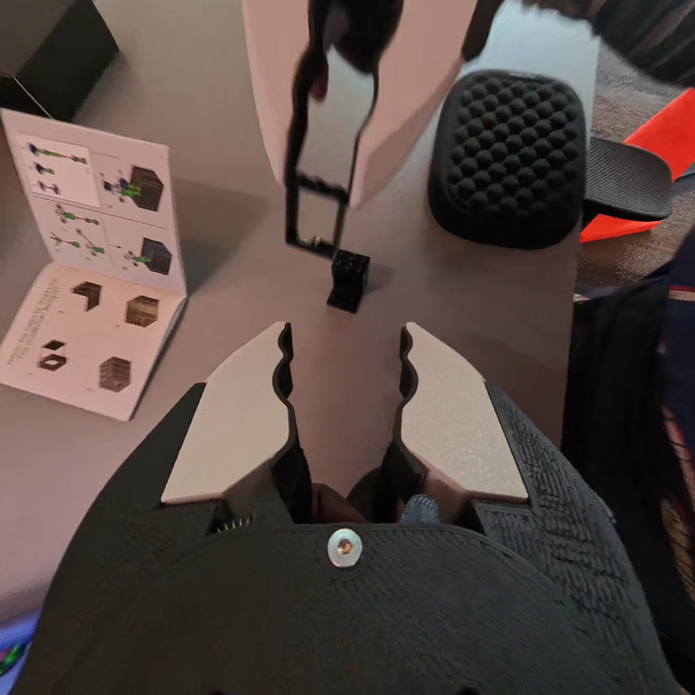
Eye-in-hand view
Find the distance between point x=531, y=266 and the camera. 23.9 centimetres
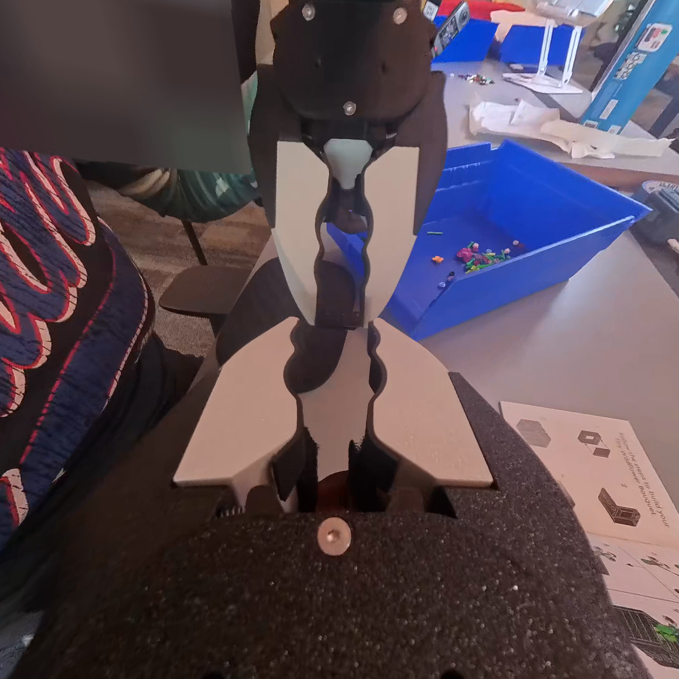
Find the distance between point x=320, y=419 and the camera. 25.8 centimetres
